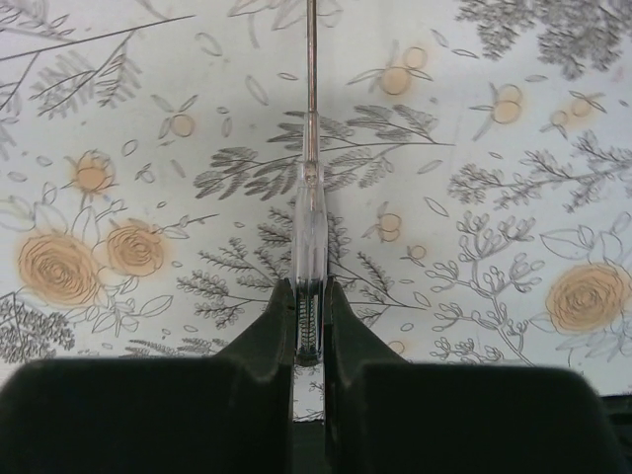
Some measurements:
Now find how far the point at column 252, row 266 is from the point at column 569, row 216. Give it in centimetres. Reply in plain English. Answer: In the real scene, the point at column 569, row 216 and the point at column 252, row 266 are separated by 14.7 centimetres, point to point.
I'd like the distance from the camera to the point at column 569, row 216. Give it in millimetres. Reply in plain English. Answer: The point at column 569, row 216 is at a depth of 174 millimetres.
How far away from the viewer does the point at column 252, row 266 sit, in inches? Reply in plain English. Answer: The point at column 252, row 266 is at a depth of 7.3 inches.
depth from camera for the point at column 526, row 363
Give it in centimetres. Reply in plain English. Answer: The point at column 526, row 363 is at a depth of 20.8 centimetres.
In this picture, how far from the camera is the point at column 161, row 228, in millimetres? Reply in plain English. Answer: The camera sees the point at column 161, row 228 at a depth of 179 millimetres.
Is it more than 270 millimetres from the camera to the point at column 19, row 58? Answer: No
